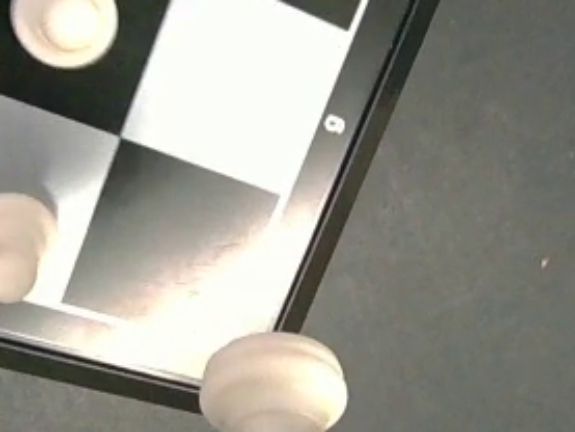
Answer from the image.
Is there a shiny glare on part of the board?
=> Yes, light is reflecting brightly near the board's corner.
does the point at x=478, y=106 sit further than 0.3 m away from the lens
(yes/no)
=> no
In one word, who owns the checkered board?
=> Unknown
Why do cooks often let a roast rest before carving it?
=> Resting helps the meat hold on to its juices when it is cut.
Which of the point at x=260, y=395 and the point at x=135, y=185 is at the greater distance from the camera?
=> the point at x=135, y=185
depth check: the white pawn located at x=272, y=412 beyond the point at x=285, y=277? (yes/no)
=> no
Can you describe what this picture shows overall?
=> A corner of a black and white checkered board with a dark border rests on a plain gray surface. A few pale, rounded pieces are on or near it, some cut off by the edges of the photo. Bright light is glaring off the board near its corner.
